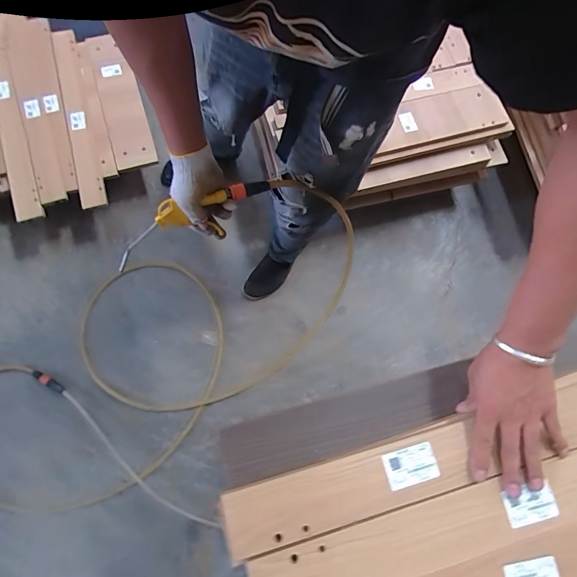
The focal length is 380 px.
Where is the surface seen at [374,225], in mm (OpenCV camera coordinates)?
(290, -212, 1271)

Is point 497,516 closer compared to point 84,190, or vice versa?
point 497,516

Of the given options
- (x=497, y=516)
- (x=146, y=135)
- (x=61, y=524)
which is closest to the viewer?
(x=497, y=516)

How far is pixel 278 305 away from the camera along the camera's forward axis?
119.0cm

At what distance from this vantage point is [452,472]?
1.469 feet

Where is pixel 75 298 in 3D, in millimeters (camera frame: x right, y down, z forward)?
(-660, 31, 1161)

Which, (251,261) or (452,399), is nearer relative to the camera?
(452,399)

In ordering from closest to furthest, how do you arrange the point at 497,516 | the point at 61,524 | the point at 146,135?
the point at 497,516 → the point at 61,524 → the point at 146,135

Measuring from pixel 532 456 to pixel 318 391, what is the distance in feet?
2.28

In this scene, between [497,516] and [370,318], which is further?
[370,318]

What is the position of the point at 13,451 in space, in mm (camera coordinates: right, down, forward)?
(-735, 434, 1002)

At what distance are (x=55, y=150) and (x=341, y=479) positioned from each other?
116.9 centimetres

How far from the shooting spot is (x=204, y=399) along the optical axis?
1101 mm

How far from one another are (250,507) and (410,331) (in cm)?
86.5

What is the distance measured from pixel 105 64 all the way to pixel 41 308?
79.7 cm

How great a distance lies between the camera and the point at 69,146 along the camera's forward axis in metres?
1.10

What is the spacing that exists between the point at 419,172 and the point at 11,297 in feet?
4.15

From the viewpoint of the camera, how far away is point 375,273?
1239mm

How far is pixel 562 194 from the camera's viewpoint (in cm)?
35.6

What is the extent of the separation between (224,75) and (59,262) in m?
0.82

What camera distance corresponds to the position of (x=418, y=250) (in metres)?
1.25

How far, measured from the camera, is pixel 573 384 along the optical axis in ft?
1.62

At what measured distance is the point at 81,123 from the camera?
1.14 meters
